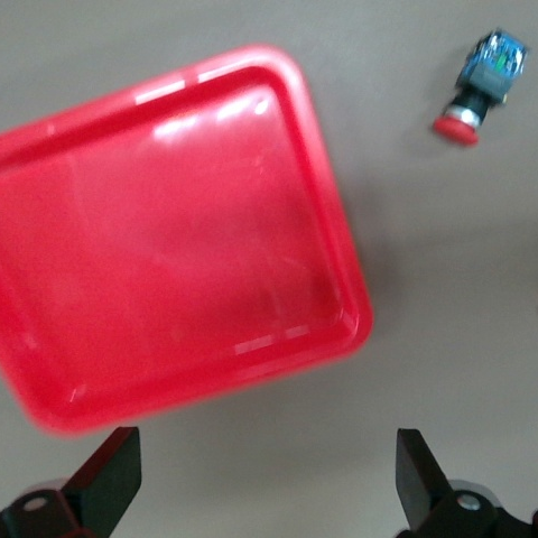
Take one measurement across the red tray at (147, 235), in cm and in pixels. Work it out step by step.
Real size ≈ 26.3 cm
Edges: (98, 99), (189, 401)
Size in pixels = √((189 − 98)² + (401 − 99)²) = 315 px
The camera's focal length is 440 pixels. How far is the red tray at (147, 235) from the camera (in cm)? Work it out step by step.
Depth = focal length × real size ÷ size in pixels = 440 × 26.3 ÷ 315 = 36.7 cm
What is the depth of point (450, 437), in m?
0.449
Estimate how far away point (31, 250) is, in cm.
37.8
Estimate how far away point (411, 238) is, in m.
0.386
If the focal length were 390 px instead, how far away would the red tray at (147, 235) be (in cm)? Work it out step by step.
Depth = focal length × real size ÷ size in pixels = 390 × 26.3 ÷ 315 = 32.6 cm
